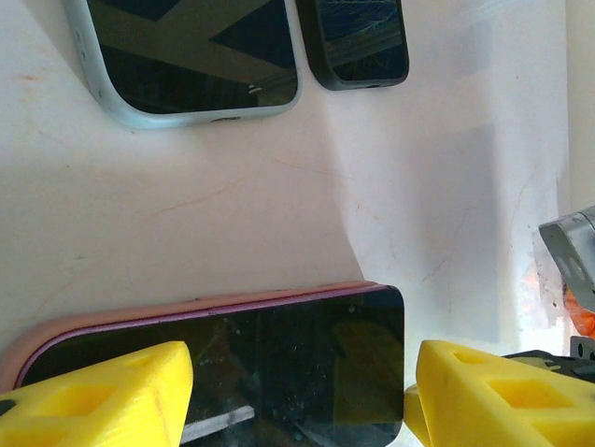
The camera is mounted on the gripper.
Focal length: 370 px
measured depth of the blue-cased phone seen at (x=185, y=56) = 10.7cm.
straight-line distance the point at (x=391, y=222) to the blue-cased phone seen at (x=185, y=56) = 13.5cm.
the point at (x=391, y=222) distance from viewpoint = 20.1cm.
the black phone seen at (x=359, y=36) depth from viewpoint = 16.9cm.
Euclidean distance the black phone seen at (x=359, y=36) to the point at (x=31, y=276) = 15.8cm.
